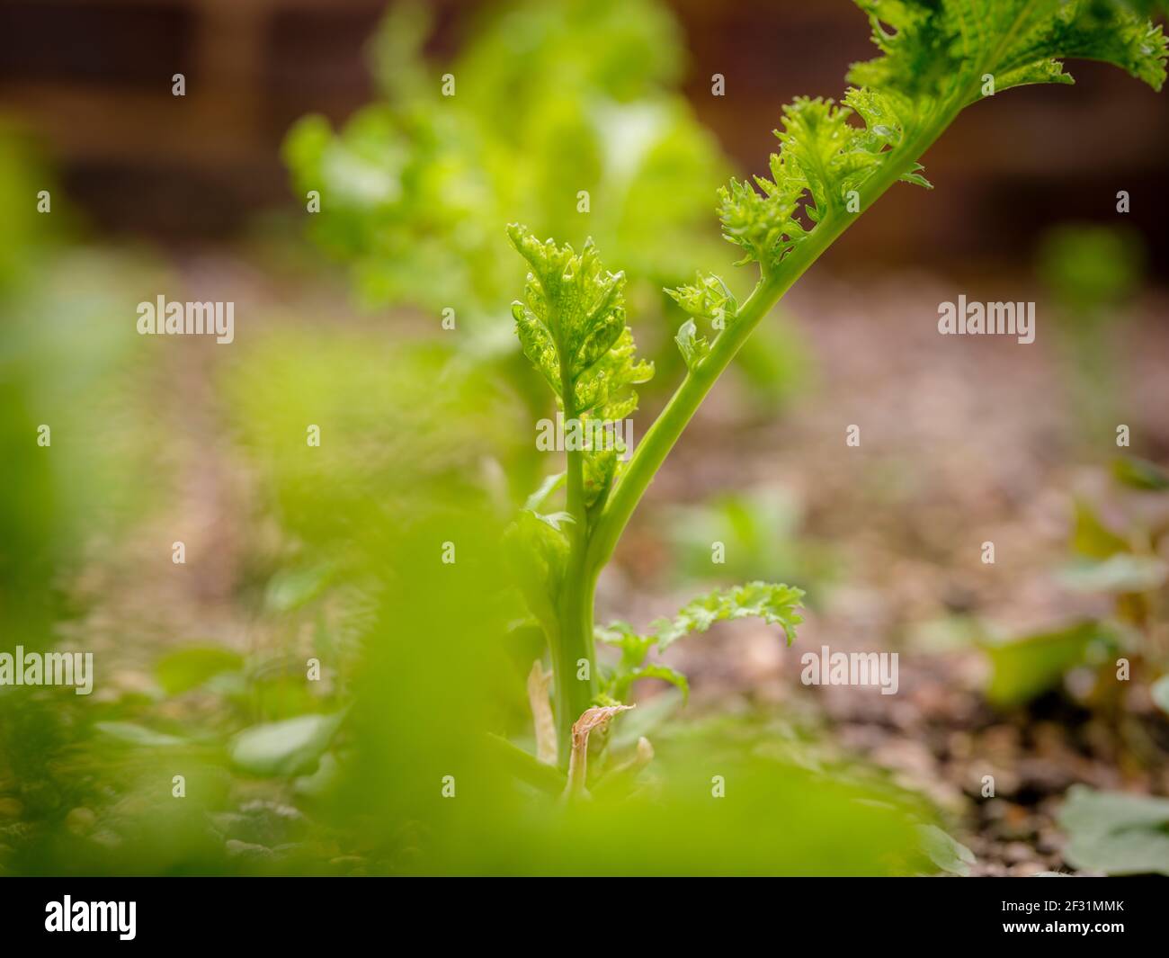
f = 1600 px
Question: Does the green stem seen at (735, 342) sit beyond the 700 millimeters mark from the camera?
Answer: nope

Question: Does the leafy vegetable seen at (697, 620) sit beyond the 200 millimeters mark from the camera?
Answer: yep

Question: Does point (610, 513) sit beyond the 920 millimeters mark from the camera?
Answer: nope

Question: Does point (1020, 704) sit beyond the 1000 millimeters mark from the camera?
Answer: nope

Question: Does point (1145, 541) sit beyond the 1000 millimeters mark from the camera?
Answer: nope

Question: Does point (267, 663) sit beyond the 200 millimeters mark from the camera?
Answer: yep

